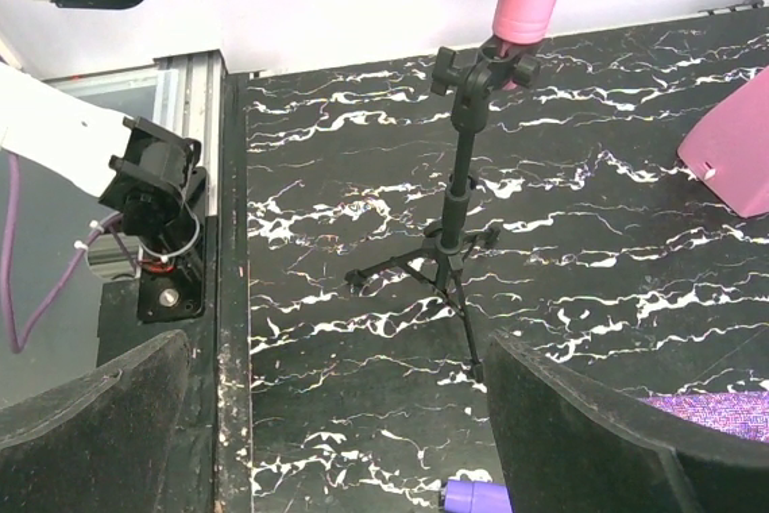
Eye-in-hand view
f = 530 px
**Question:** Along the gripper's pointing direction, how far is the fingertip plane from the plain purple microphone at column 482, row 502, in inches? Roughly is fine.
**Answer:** 2 inches

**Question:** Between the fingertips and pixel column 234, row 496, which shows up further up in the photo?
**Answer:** The fingertips

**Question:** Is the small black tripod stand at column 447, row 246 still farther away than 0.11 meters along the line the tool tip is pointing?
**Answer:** Yes

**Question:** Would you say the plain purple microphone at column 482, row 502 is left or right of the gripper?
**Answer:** Right

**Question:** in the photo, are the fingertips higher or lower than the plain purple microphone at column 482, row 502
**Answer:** Higher

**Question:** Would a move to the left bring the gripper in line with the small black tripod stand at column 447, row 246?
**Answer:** No

